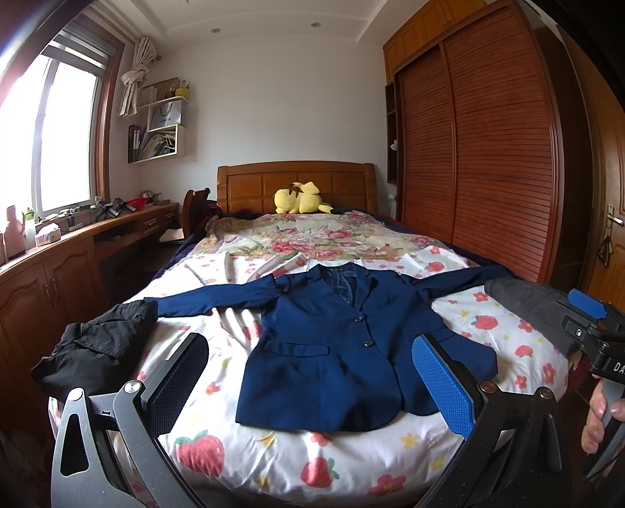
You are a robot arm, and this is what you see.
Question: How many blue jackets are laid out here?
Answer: Just one

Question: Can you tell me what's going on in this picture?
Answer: A navy blue jacket is spread out on a bed with strawberry-patterned bedding, with dark gripper jaws reaching in from the bottom and a wooden wardrobe on the right.

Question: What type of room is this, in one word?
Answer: Bedroom

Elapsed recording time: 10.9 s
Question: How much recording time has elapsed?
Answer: 10.9 seconds

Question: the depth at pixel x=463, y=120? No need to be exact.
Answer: It's 0.9 m away.

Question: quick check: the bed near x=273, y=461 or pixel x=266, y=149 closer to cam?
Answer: That's the bed near x=273, y=461.

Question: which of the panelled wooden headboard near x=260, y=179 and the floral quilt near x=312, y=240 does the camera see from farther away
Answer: My answer is the panelled wooden headboard.

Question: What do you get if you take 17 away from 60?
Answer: 43

